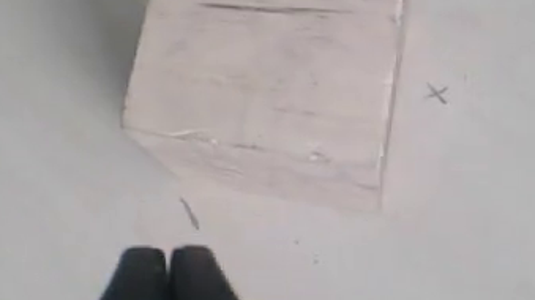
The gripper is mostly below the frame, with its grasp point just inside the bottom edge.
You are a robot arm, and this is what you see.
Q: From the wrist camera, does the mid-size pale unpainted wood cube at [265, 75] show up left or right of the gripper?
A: Right
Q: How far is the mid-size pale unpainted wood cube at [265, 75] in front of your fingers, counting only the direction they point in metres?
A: 0.117 meters
